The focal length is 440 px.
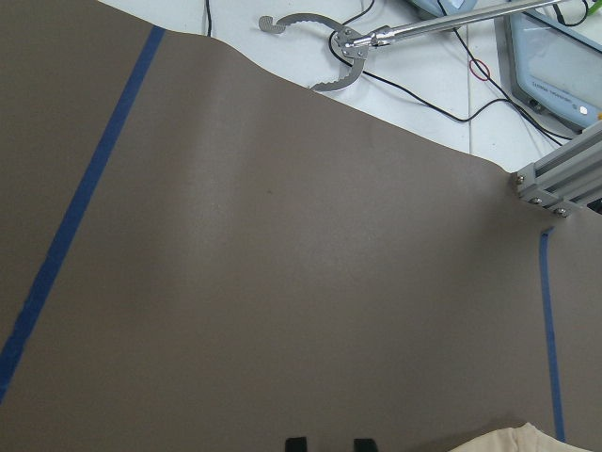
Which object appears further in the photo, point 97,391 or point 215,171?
point 215,171

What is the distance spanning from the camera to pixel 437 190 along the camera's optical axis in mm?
407

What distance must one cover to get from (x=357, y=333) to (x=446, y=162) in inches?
7.97

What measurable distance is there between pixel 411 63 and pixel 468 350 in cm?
44.3

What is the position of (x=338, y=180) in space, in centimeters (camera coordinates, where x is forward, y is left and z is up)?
(36.8, -3.1, 4.1)

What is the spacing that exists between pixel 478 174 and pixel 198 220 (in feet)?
0.923

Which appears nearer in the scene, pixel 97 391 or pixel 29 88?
pixel 97 391

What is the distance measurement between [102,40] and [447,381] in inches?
14.59

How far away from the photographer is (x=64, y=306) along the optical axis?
0.839 ft

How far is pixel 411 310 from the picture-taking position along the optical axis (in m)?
0.345

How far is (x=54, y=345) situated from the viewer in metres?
0.246

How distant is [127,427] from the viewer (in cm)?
24.4

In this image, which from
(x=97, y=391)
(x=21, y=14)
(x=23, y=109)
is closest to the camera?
(x=97, y=391)

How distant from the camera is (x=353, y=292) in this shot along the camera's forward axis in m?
0.331

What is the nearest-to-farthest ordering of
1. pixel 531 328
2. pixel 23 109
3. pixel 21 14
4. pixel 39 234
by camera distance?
pixel 39 234 < pixel 23 109 < pixel 21 14 < pixel 531 328

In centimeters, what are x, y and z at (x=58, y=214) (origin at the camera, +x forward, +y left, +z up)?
(27.4, 15.2, 0.9)

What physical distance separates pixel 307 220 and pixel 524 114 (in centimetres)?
52.1

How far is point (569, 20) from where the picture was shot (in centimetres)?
84.6

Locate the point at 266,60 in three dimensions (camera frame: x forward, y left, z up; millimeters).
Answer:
(529, 42, 203)

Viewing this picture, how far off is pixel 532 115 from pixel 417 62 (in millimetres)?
214

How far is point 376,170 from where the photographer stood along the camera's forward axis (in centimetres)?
38.8

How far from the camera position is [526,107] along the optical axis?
69.6 cm

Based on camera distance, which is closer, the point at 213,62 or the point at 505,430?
the point at 505,430
